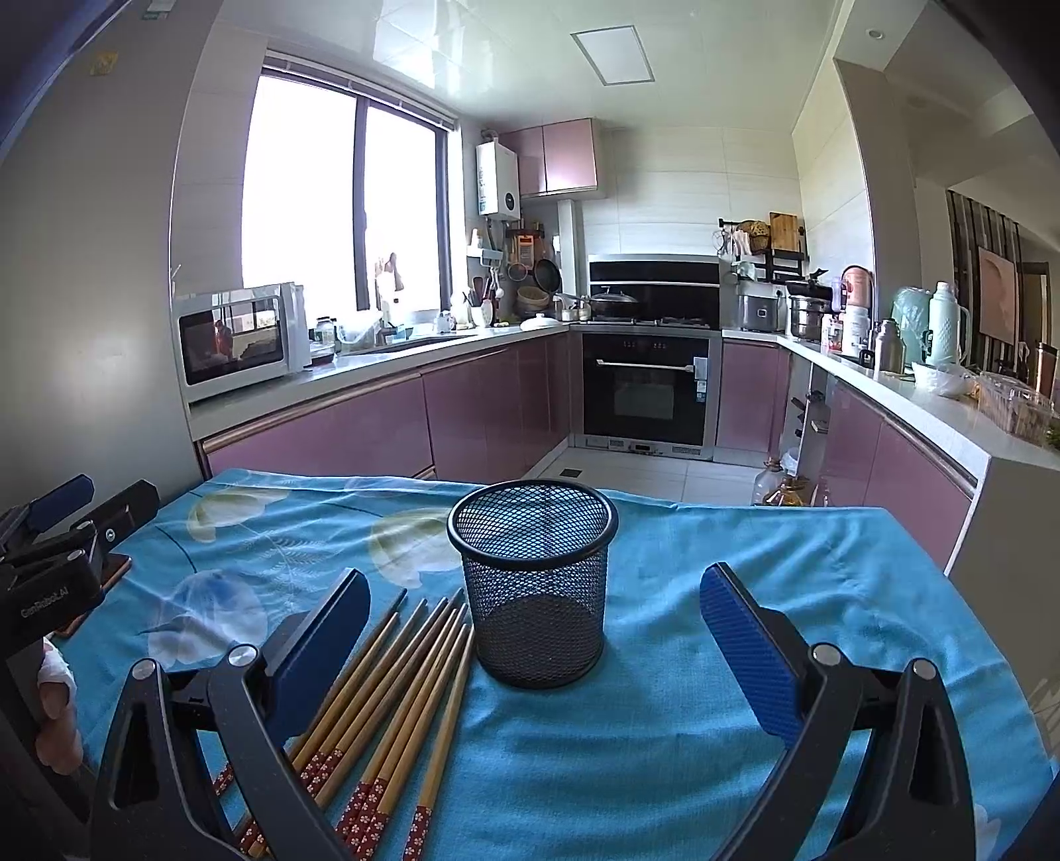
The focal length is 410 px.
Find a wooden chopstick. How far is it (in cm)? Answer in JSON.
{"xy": [428, 793], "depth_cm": 14.1}
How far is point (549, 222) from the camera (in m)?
2.61
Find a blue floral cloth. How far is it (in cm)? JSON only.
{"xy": [646, 758], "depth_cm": 15.7}
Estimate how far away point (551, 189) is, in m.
2.31
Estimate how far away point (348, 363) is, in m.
1.10
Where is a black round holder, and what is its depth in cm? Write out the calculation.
Location: (531, 542)
Edges: (466, 584), (605, 584)
Apparent size = 605 - 466 = 139 px
Actual size ~ 7.3 cm
Distance = focal length * actual size / apparent size = 410 * 7.3 / 139 = 21.5 cm
